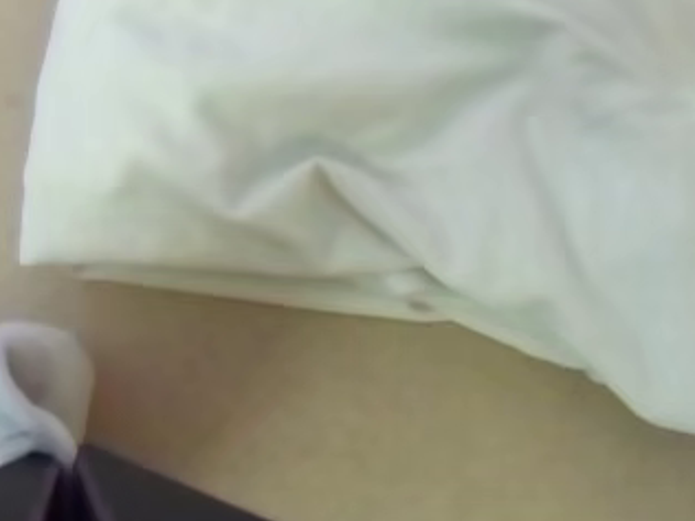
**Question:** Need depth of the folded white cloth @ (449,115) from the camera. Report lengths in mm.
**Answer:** 215 mm.

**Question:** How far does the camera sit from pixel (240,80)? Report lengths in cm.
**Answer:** 20.5 cm.

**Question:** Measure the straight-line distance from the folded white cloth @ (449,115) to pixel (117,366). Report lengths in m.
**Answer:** 0.130 m.

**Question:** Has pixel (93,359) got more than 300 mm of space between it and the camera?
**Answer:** No.

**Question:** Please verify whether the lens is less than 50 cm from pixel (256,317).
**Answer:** Yes.

